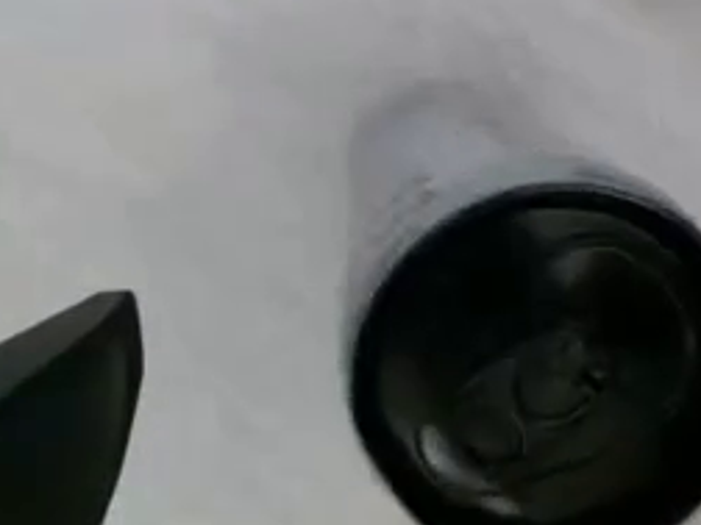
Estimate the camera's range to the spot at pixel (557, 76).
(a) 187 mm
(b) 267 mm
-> (b)
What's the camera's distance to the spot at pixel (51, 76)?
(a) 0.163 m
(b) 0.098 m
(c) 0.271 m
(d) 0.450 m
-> (c)
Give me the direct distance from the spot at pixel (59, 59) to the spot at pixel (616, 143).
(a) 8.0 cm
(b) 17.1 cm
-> (b)
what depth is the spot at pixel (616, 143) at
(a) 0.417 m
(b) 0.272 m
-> (b)
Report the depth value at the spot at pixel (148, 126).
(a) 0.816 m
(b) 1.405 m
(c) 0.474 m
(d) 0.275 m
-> (d)
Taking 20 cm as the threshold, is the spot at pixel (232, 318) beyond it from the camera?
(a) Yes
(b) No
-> (a)
